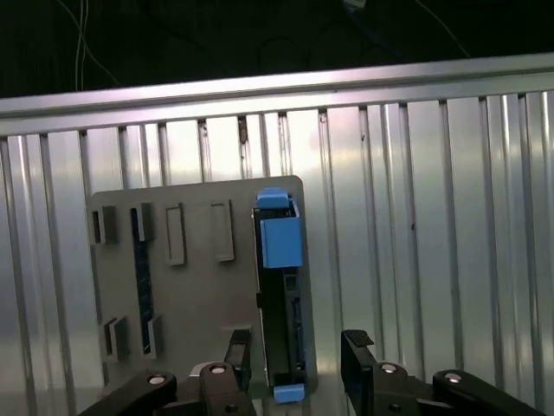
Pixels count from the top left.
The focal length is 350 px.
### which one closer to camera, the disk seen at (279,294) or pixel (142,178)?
the disk seen at (279,294)

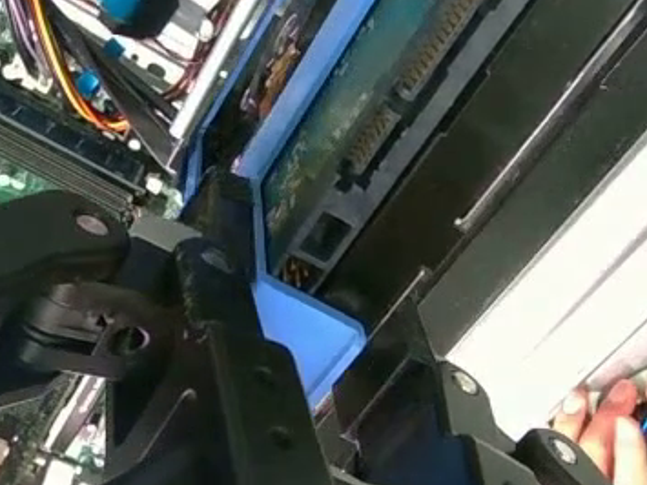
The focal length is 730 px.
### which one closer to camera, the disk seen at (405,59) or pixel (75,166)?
the disk seen at (405,59)

